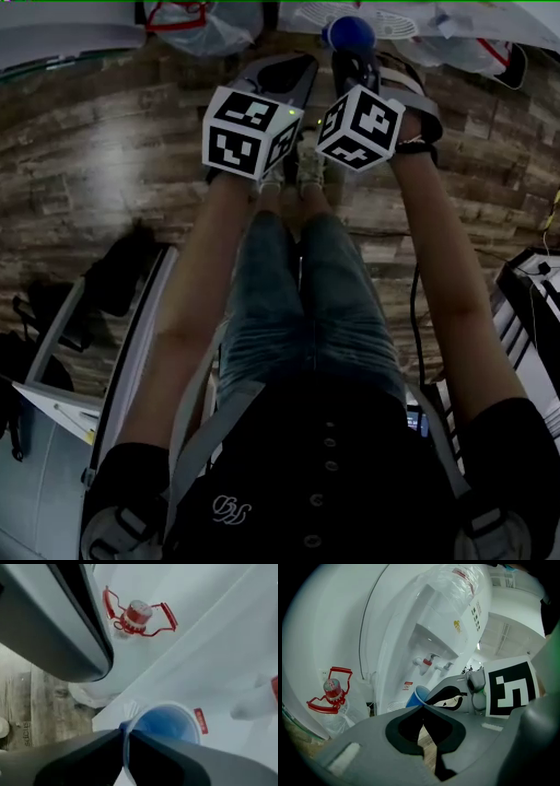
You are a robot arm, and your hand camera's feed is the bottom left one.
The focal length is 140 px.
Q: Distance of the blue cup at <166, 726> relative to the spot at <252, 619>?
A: 12.9 centimeters.
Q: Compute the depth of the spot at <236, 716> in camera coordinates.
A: 13.4 centimeters.
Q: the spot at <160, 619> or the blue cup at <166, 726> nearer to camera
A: The blue cup at <166, 726>.
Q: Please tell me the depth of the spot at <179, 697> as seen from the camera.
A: 20.0 centimeters.
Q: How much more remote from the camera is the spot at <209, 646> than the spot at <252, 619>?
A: 3.8 centimeters.
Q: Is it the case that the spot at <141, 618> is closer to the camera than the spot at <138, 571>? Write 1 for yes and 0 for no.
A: 1
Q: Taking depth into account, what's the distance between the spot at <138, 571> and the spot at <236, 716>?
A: 55.2 centimeters.
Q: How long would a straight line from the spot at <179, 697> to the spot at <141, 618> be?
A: 20.8 centimeters.
